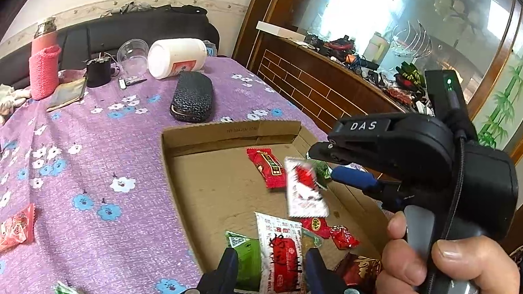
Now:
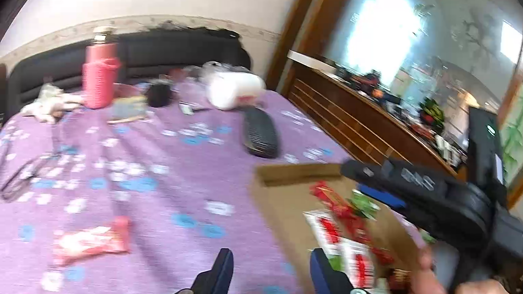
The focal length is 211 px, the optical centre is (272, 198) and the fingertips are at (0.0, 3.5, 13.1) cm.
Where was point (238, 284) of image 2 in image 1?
[125, 277]
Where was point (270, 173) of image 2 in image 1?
[185, 137]
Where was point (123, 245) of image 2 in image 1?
[28, 234]
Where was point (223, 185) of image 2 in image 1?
[134, 157]
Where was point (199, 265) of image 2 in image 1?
[89, 253]
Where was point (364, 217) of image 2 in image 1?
[317, 187]
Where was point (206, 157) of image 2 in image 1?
[125, 129]
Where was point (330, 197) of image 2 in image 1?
[269, 163]
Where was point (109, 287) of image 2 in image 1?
[20, 279]
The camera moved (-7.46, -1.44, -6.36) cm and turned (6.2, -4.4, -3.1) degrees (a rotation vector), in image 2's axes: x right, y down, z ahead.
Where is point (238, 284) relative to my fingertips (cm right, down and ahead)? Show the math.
In image 1: (125, 277)
Lens distortion: too large to triangulate
Depth by eye: about 19.3 cm
Right of the camera: about -3.3 cm
Down from the camera: about 8.4 cm
Offset = (right, down, depth) - fingertips = (-3.3, 8.4, 19.3) - (0.0, 3.5, 13.1) = (-3.3, 4.9, 6.2) cm
If I closed now, would that point be between the fingertips? no
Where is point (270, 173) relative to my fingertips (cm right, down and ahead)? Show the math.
In image 1: (185, 137)
Lens distortion: too large to triangulate
Depth by eye: about 29.1 cm
Right of the camera = (x - centre x) * depth / focal length = (270 - 272) * 29.1 / 211 = -0.3 cm
Down from the camera = (y - centre y) * depth / focal length = (173 - 198) * 29.1 / 211 = -3.4 cm
Offset = (right, down, depth) - fingertips = (-0.3, -3.4, 29.1) - (0.0, 3.5, 13.1) = (-0.3, -6.9, 16.0) cm
If I closed now, would that point be between the fingertips? no
